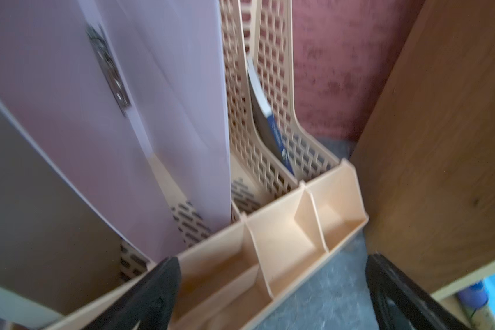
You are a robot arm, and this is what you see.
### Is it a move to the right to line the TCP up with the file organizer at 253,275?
no

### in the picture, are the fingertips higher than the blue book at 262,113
no

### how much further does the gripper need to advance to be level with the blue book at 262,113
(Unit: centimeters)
~13.6 centimeters

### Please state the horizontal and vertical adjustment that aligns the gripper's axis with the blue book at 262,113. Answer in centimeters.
1.1 centimeters left, 3.1 centimeters up

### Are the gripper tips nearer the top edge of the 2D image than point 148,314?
yes

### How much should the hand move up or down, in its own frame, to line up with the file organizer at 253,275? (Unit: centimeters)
9.6 centimeters down

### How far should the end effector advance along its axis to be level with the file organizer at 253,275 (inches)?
~2.2 inches

